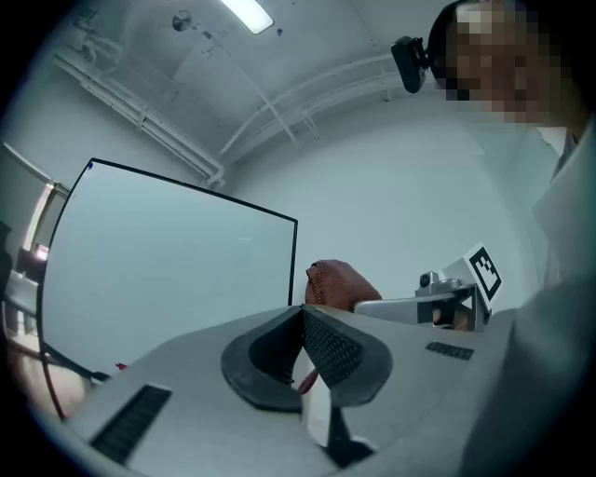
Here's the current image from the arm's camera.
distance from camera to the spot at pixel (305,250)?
114.3 cm
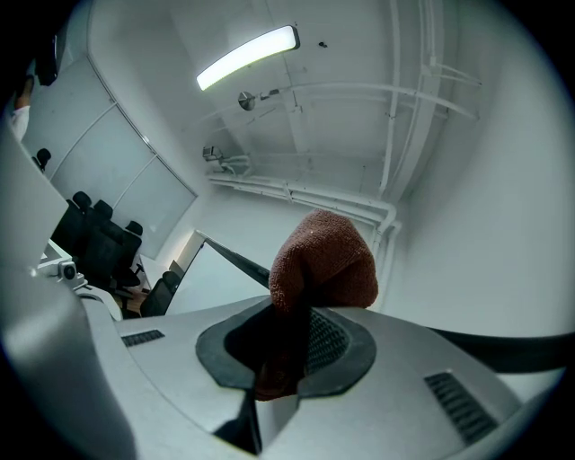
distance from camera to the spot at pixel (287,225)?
204.1 cm
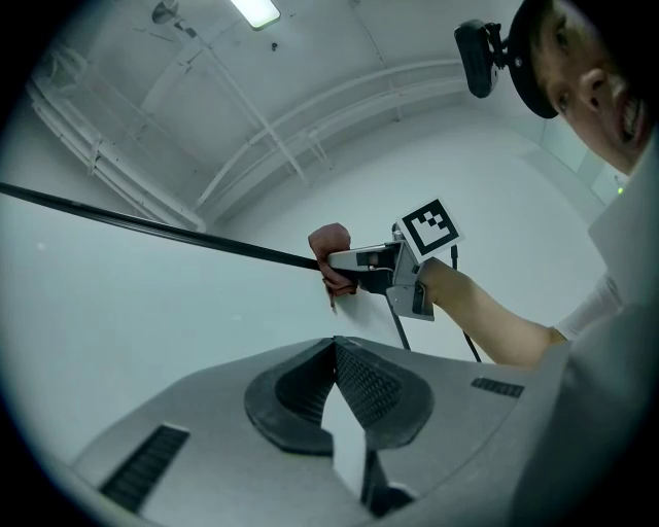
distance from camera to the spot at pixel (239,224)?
184.2 cm
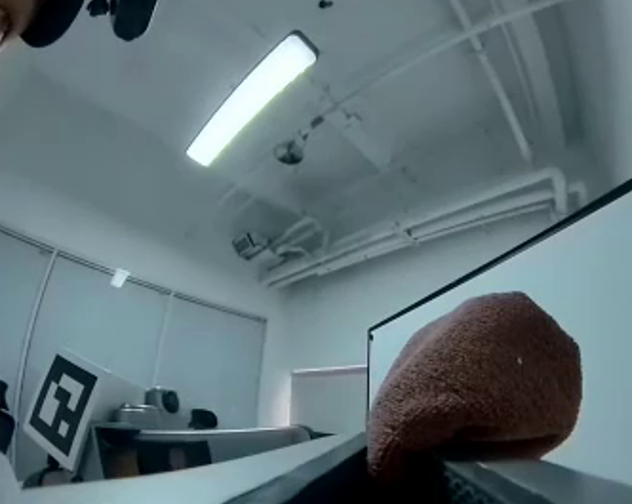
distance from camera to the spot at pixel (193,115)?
271.3 cm
